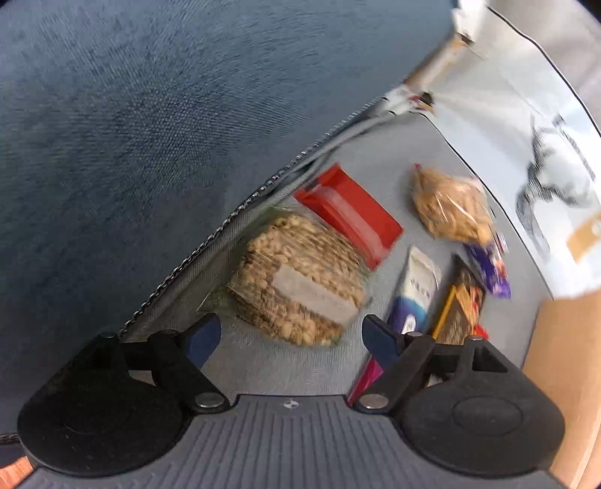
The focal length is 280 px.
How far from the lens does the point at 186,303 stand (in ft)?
0.532

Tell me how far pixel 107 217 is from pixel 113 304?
46 millimetres

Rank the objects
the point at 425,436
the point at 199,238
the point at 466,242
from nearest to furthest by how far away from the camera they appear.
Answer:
the point at 425,436 < the point at 199,238 < the point at 466,242

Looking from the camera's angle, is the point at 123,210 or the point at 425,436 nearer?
the point at 425,436

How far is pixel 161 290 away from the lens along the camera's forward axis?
13.7 centimetres

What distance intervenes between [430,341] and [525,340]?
302 mm

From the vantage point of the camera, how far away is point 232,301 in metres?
0.161

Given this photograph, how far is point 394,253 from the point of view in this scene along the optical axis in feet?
0.728

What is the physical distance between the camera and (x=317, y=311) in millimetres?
159

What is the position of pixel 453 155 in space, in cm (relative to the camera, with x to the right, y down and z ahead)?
(20.2, -12.1, 29.7)

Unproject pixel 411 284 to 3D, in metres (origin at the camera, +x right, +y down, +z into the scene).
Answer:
(0.097, 0.027, 0.216)

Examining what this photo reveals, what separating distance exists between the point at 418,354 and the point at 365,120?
23.1cm

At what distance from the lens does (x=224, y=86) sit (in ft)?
0.238

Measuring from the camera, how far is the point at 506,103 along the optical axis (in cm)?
28.9

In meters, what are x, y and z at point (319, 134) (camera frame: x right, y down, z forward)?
(0.018, -0.080, 0.178)

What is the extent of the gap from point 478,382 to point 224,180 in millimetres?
116

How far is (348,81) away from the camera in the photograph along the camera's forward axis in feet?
0.445

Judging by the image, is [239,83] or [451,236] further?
[451,236]

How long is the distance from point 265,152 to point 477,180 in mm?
207

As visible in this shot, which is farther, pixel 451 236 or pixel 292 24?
pixel 451 236

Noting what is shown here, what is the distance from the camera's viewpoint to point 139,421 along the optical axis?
0.049 m

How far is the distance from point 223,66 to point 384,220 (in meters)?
0.182

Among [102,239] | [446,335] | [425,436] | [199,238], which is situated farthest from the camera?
[446,335]
